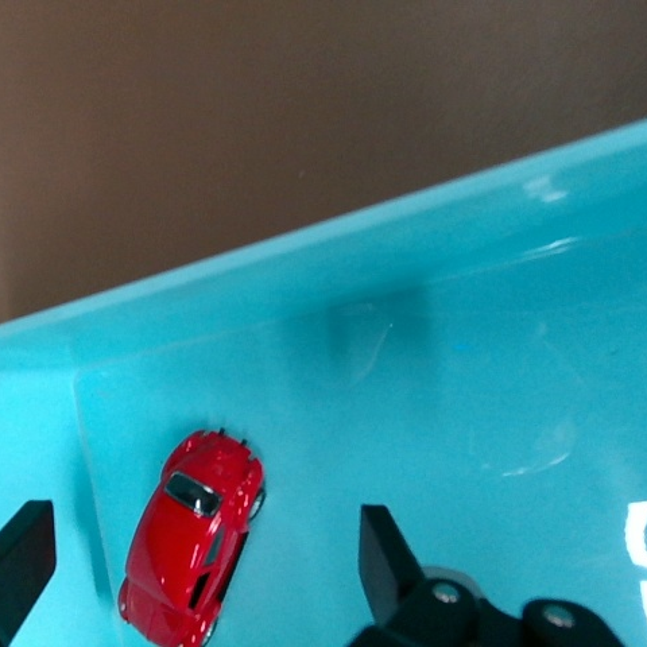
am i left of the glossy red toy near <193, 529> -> nope
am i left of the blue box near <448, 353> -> yep
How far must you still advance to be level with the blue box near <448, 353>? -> approx. 6.3cm
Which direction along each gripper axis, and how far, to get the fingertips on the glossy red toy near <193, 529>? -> left by 1.2cm, down by 3.9cm, forward by 6.5cm
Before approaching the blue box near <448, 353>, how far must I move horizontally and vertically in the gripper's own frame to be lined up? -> right by 9.8cm, up by 4.1cm
